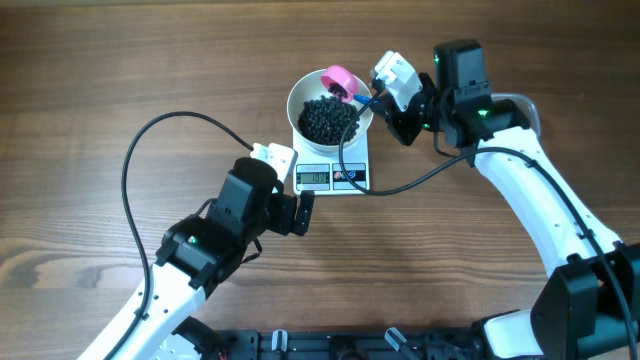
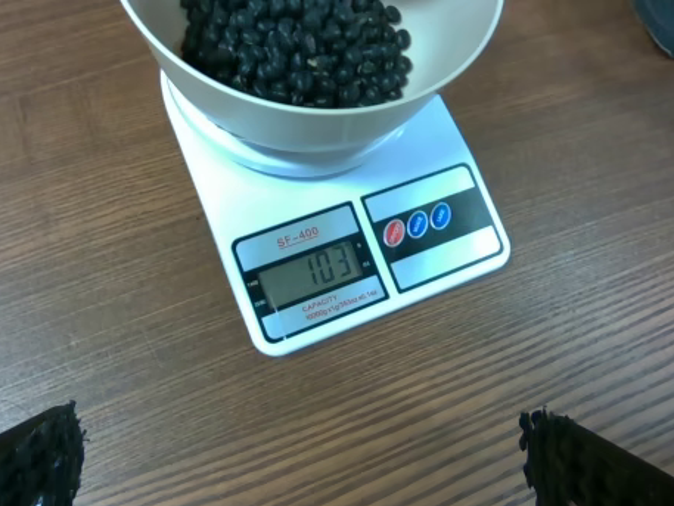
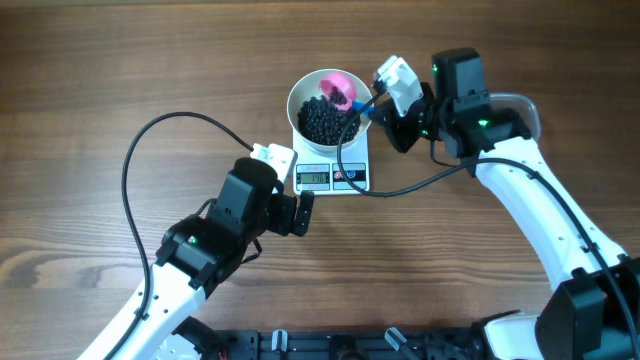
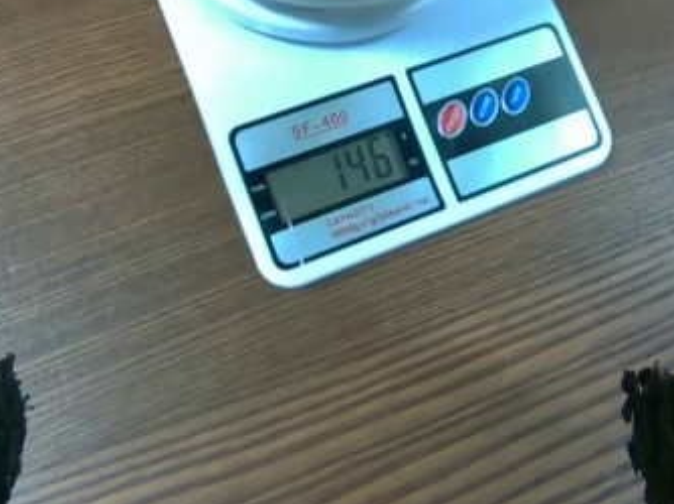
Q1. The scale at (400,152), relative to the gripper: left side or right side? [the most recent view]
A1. right

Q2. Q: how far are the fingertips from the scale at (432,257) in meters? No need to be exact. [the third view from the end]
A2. 0.18

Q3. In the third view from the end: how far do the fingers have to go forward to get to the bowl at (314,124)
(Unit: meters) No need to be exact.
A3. 0.12

